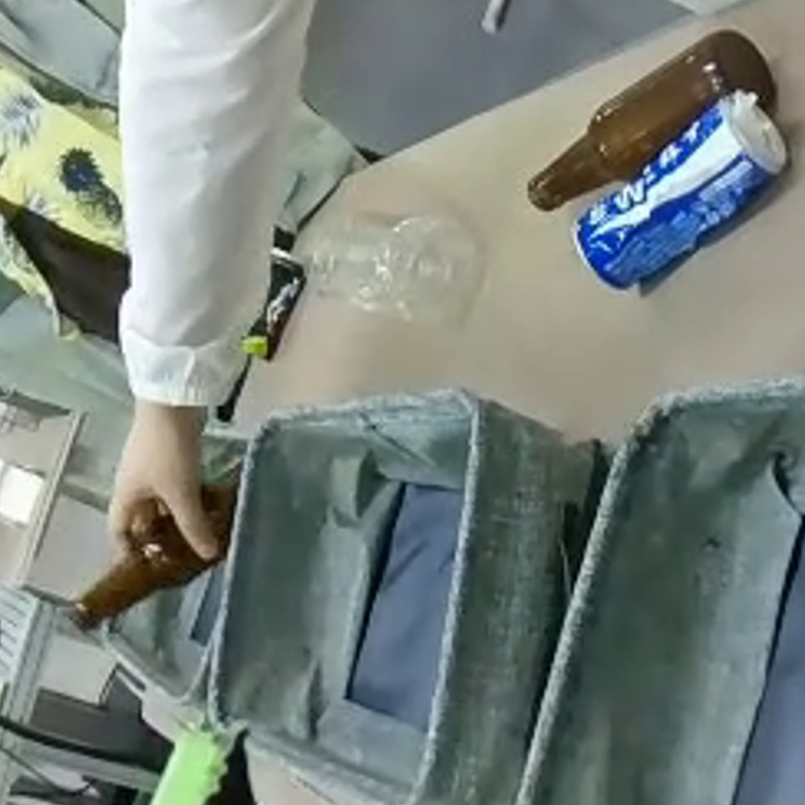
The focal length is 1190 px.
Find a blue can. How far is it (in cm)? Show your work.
Pixel: (724, 163)
Edge pixels: (655, 161), (714, 232)
Apparent size = √((714 − 655)² + (232 − 161)²) = 92 px
Actual size ≈ 5.1 cm
Distance = focal length × actual size / apparent size = 1190 × 5.1 / 92 = 66.0 cm
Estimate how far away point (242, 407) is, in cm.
123.0
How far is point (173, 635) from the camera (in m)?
1.087
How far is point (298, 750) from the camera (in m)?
0.712
